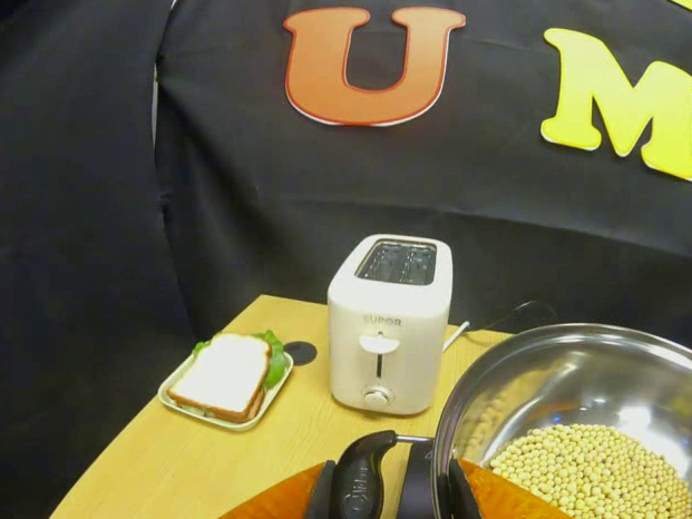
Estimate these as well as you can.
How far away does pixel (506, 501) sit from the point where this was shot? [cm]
about 8.0 cm
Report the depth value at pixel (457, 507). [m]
about 0.088 m
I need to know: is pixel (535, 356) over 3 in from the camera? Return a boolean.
true
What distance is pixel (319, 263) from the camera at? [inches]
about 26.2 in
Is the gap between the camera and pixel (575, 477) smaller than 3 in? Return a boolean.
false
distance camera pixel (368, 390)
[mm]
about 329 mm
